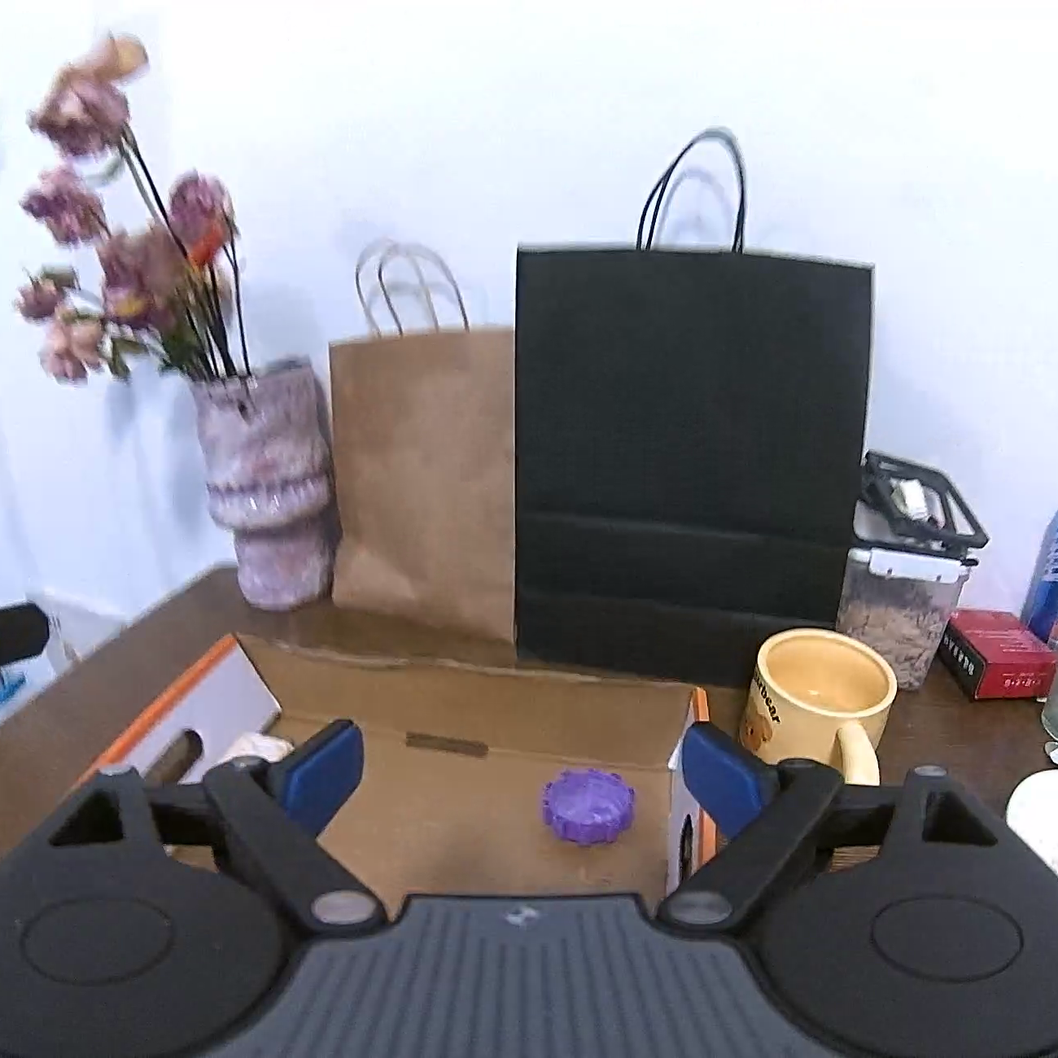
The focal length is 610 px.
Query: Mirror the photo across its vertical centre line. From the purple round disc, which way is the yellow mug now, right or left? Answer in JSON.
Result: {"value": "left"}
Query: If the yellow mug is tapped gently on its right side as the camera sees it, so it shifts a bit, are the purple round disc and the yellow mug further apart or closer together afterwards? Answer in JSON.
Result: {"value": "closer together"}
